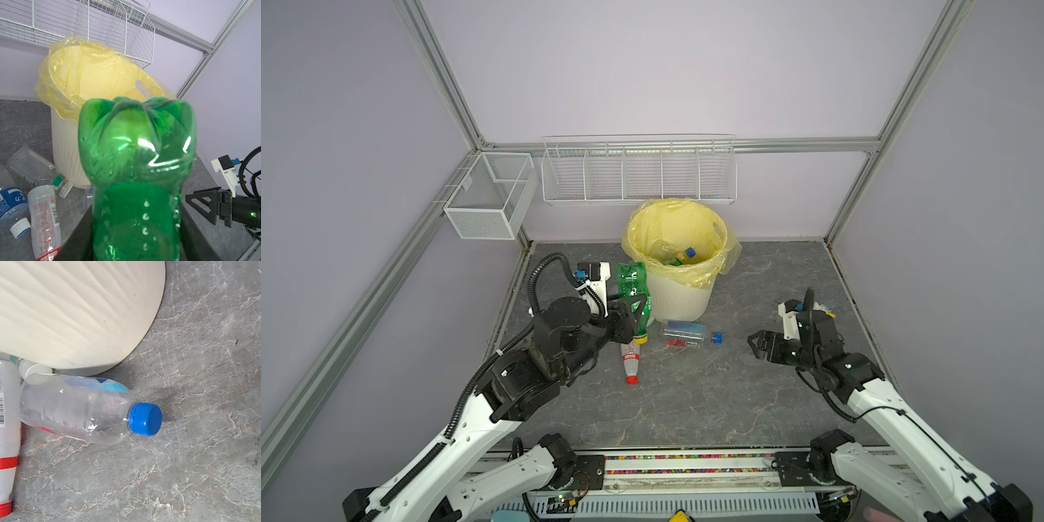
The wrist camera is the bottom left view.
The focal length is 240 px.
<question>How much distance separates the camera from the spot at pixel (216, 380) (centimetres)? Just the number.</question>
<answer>23.8</answer>
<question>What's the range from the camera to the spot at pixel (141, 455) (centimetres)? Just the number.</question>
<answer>27.1</answer>
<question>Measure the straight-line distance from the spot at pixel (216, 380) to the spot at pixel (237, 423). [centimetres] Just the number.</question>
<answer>4.8</answer>
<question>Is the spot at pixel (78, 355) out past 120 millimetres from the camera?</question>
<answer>yes</answer>
